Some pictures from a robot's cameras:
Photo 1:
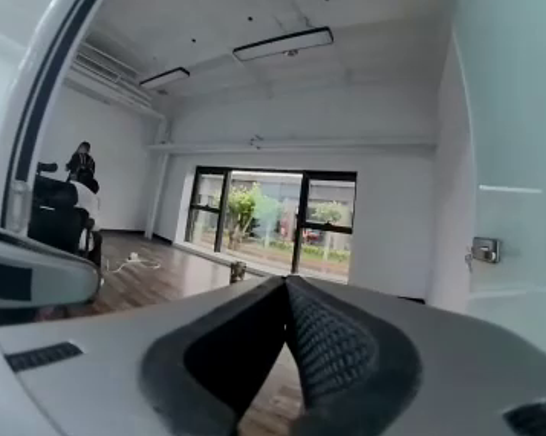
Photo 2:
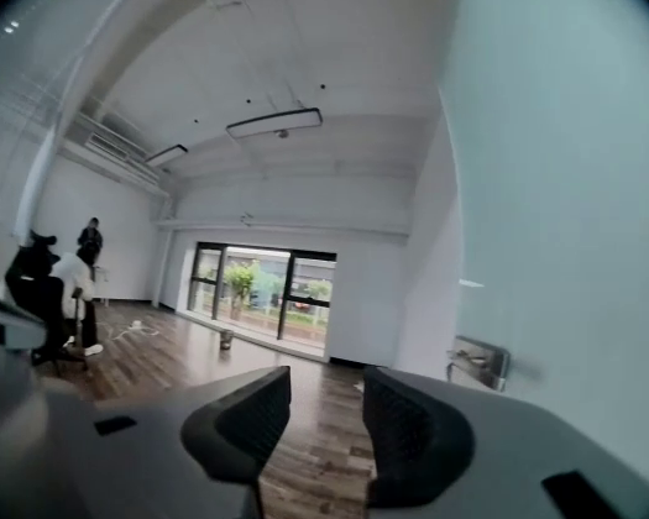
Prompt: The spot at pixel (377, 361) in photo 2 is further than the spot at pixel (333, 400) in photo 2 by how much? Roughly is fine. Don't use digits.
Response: ninety-three centimetres

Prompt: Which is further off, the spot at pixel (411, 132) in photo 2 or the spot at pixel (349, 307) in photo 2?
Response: the spot at pixel (349, 307) in photo 2

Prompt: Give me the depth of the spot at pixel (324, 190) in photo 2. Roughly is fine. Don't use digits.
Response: three hundred seven centimetres

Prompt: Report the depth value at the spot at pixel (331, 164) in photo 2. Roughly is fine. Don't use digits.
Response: three hundred five centimetres

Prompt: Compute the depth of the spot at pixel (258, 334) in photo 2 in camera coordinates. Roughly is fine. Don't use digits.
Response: three hundred twenty-nine centimetres

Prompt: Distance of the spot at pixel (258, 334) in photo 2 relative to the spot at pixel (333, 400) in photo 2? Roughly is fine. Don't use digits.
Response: two hundred seventeen centimetres

